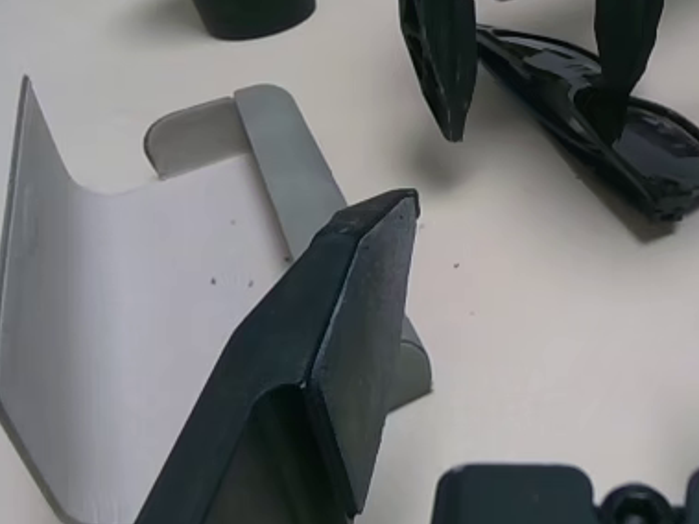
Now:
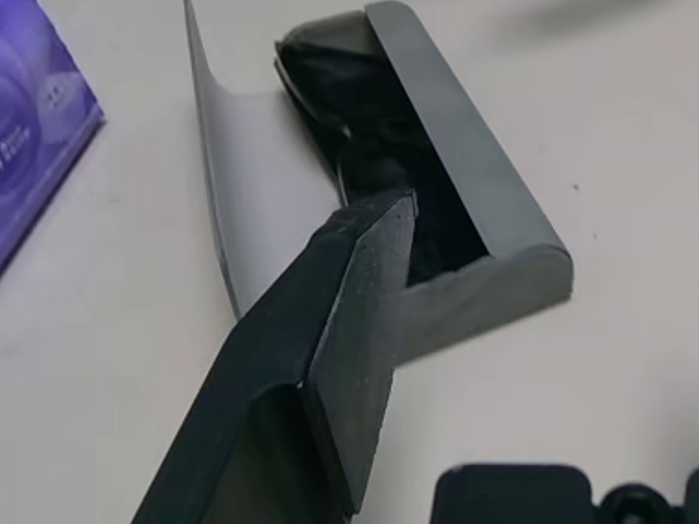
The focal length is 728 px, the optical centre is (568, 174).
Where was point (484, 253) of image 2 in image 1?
hidden
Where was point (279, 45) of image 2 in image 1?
[146, 138]
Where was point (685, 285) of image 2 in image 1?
[568, 360]
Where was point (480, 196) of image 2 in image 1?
hidden
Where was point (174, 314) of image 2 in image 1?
[6, 451]
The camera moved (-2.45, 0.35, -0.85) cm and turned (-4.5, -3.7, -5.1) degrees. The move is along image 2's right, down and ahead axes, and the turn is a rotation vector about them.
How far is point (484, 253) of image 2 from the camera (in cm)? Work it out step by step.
Match in image 1: hidden, so can't triangulate
Depth by eye ~ 18.5 cm
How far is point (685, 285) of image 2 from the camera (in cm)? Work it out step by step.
Match in image 1: (568, 360)
Lens distortion: small
With the camera's turn undone = (568, 360) rotated by (4.5, 3.7, 5.1) degrees = (601, 302)
Parallax in x = 601 - 685 = -84 px
Pixels from centre = 601 - 568 = 33 px
Depth = (focal length * move right - pixels from centre * move ahead) / parallax = (728 * (-2.45) - 33 * (-0.85)) / (-84) = (-1783.6 - (-28.05)) / (-84) = -1755.55 / (-84) = 20.9 cm
